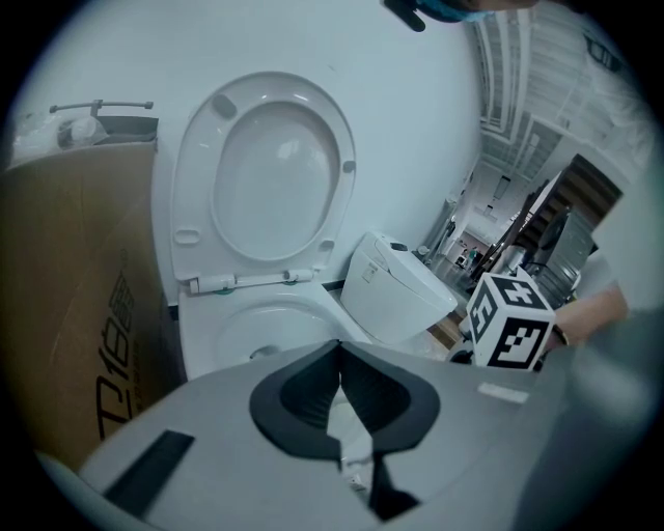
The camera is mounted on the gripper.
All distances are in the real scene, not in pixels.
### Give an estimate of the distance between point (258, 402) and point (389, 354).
They're about 2.7 inches apart.

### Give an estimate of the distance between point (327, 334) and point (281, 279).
They're about 7.6 inches apart.

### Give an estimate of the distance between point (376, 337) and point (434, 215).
They're about 66.1 inches apart.

